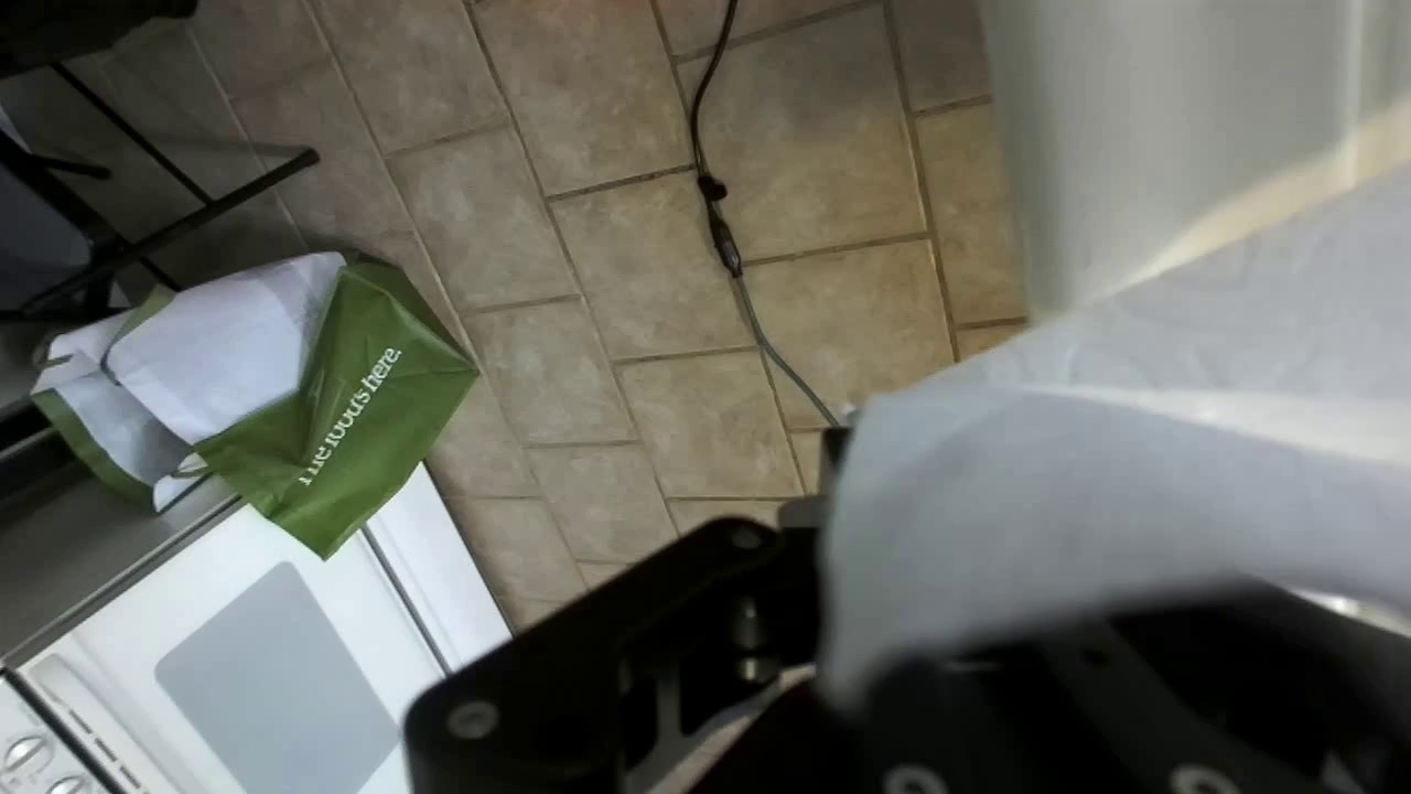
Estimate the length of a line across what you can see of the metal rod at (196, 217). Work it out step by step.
Actual size ≈ 52.9 cm
Edge pixels: (24, 311), (317, 153)
Size in the image = √((317 - 24)² + (311 - 153)²) = 333 px
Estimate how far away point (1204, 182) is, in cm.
13.5
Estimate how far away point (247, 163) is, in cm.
158.8
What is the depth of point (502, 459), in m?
1.750
